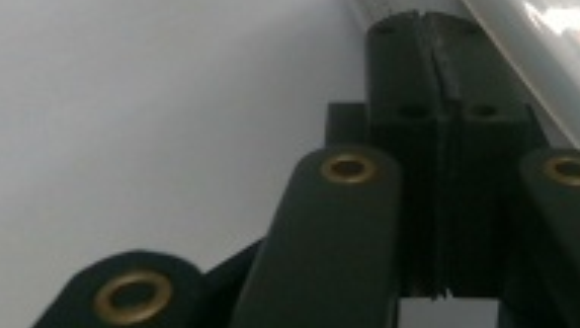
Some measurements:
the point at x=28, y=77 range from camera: 14.8 cm.
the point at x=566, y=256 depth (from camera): 6.3 cm.
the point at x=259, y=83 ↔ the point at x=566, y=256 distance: 9.5 cm.
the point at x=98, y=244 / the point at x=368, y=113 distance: 7.2 cm.
